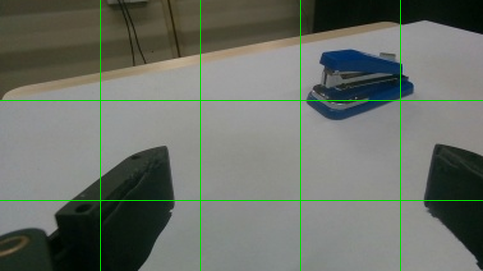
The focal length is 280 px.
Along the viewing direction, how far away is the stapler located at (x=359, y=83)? 30.7 cm
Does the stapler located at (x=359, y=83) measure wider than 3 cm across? yep
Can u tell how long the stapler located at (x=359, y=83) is 11.4 cm
